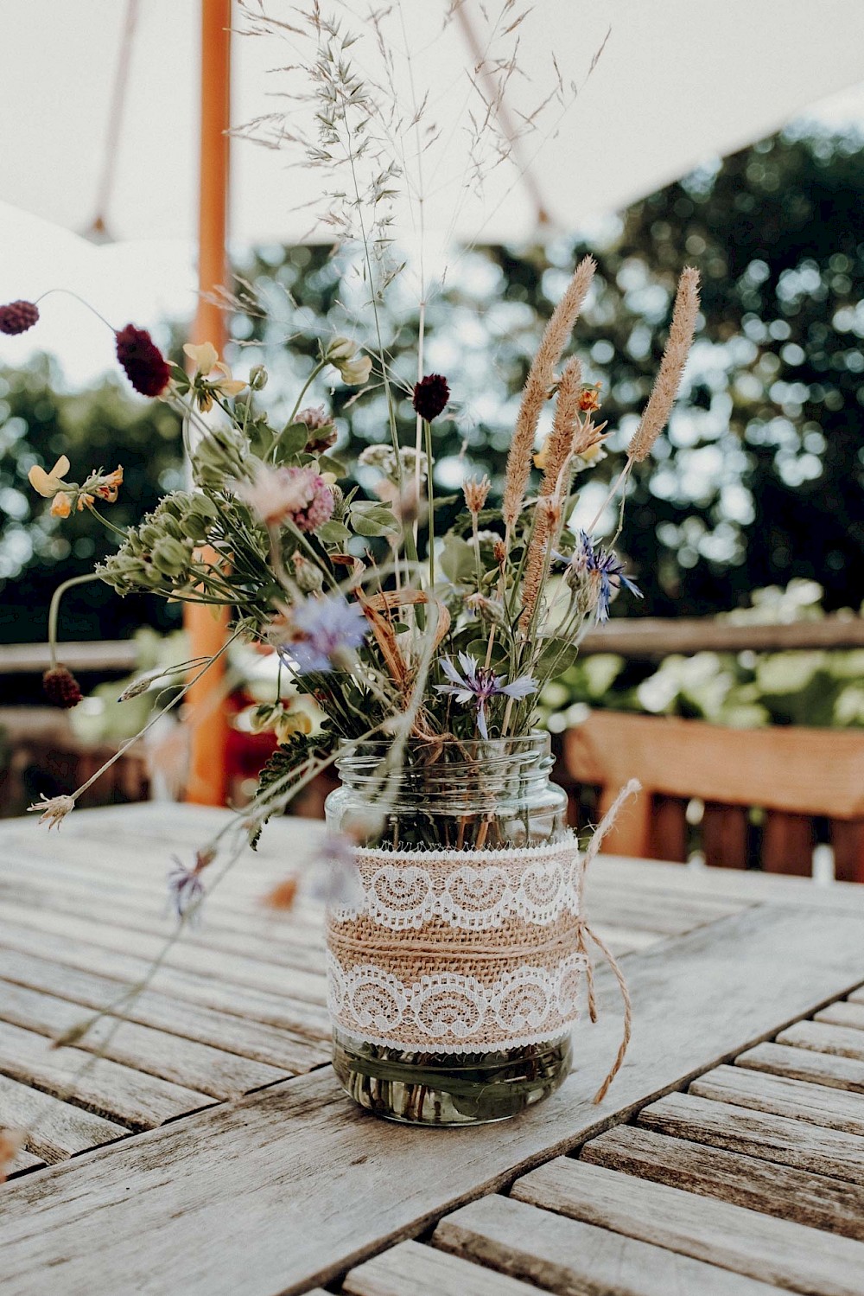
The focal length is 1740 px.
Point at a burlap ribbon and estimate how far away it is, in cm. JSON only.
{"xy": [467, 948], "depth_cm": 60.8}
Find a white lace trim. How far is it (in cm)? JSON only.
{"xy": [454, 1005], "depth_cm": 60.2}
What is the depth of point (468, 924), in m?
0.607
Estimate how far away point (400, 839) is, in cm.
61.6
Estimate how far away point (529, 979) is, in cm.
61.5
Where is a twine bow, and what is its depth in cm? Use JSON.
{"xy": [597, 940], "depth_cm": 62.9}
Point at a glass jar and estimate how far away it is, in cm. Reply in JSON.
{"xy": [473, 851], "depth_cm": 60.8}
